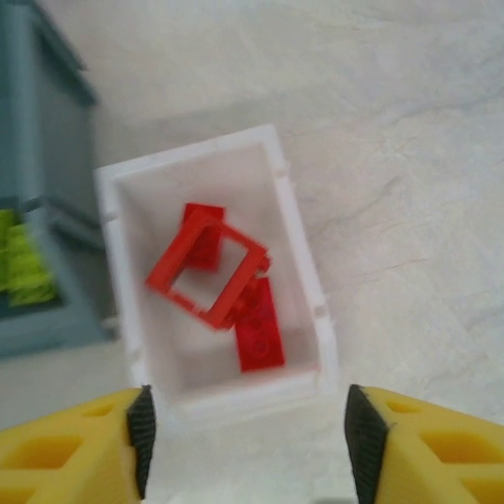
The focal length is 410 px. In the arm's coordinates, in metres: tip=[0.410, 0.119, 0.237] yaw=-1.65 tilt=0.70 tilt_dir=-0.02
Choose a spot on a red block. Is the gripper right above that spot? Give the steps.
Red block: at (258, 333)
Where the gripper would land: (262, 373)
Gap right in the image ~ -0.002 m
Gap up in the image ~ 0.027 m
Image right, in the arm's axes = (cos(yaw), sin(yaw)) = (cos(-1.65), sin(-1.65)) = (-0.079, -0.997)
Image up, in the arm's axes = (-sin(yaw), cos(yaw)) = (0.997, -0.079)
Move = gap right * image right + gap up * image up = -0.002 * (-0.079, -0.997) + 0.027 * (0.997, -0.079) = (0.027, 0.000) m
Goal = tip + move = (0.410, 0.119) + (0.027, 0.000) = (0.437, 0.119) m
Distance to move = sqrt(0.027**2 + 0.000**2) = 0.027 m
Lined up (within 0.02 m)? 0.027 >= 0.02, so no
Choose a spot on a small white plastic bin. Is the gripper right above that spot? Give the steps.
Small white plastic bin: at (234, 172)
Where the gripper would land: (262, 373)
Gap right in the image ~ -0.017 m
Gap up in the image ~ 0.137 m
Image right, in the arm's axes = (cos(yaw), sin(yaw)) = (cos(-1.65), sin(-1.65)) = (-0.079, -0.997)
Image up, in the arm's axes = (-sin(yaw), cos(yaw)) = (0.997, -0.079)
Move = gap right * image right + gap up * image up = -0.017 * (-0.079, -0.997) + 0.137 * (0.997, -0.079) = (0.138, 0.006) m
Goal = tip + move = (0.410, 0.119) + (0.138, 0.006) = (0.548, 0.125) m
Distance to move = sqrt(0.138**2 + 0.006**2) = 0.138 m
Lined up (within 0.02 m)? 0.138 >= 0.02, so no
